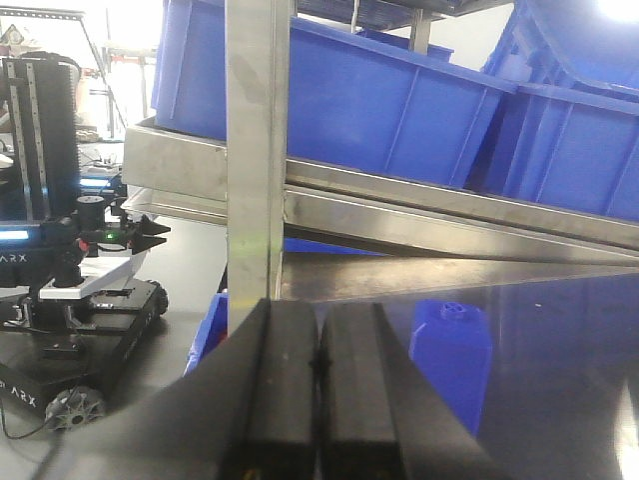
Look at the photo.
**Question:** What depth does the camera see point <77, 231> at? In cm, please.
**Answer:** Roughly 114.4 cm.

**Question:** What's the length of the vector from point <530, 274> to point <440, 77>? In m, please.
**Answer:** Roughly 0.267 m.

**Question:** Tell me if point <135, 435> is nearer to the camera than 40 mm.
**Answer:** No.

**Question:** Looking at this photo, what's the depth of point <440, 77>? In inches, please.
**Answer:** Roughly 24.9 in.

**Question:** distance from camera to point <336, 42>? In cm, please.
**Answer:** Roughly 59.7 cm.

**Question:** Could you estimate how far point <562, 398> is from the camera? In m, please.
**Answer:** Roughly 0.341 m.

